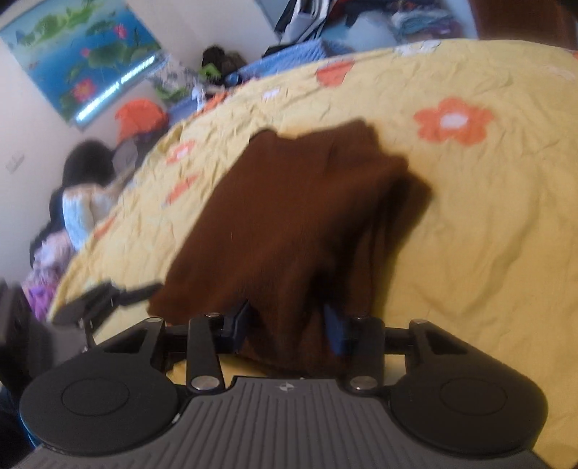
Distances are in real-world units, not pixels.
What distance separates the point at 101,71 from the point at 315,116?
95.25 inches

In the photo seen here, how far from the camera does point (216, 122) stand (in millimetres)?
610

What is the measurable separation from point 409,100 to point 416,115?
48mm

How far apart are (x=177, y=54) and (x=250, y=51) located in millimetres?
773

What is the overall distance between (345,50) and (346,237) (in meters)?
0.974

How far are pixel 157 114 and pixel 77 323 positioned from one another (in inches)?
58.67

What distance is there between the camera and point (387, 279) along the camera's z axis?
17.7 cm

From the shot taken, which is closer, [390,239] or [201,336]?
[201,336]

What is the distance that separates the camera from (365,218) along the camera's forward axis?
6.96 inches

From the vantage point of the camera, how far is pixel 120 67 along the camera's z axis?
1685mm

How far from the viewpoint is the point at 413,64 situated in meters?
0.356

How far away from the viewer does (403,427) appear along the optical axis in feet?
0.139

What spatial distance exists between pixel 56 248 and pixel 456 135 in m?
1.149

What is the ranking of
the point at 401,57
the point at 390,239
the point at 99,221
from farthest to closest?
the point at 99,221 → the point at 401,57 → the point at 390,239

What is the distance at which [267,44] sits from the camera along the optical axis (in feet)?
7.054

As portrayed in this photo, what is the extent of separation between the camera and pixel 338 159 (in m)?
0.209

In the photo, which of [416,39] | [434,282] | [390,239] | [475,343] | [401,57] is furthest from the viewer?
[416,39]

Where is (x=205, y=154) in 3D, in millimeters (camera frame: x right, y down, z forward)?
(-165, -176, 500)

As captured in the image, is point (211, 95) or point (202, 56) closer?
point (211, 95)

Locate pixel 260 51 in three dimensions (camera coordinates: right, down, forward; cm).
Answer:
(-27.6, -197.9, 224.8)

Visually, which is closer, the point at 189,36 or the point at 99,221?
the point at 99,221

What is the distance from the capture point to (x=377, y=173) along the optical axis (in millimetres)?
184

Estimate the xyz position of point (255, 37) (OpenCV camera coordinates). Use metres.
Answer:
(-0.321, -2.074, 2.108)
